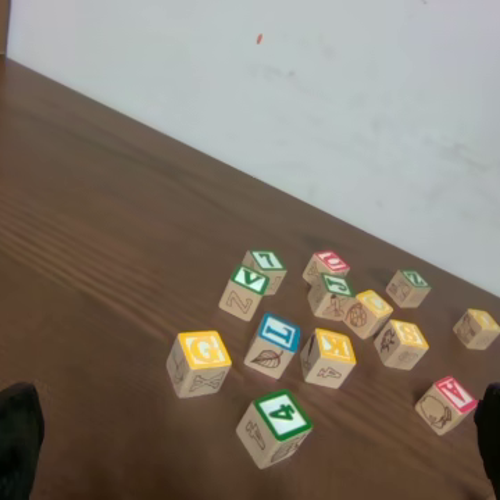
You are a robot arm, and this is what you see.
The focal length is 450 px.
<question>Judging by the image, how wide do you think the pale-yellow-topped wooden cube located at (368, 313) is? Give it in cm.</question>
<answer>Probably around 4.0 cm.</answer>
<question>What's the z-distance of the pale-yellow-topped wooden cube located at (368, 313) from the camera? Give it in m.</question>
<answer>Depth: 0.408 m.</answer>
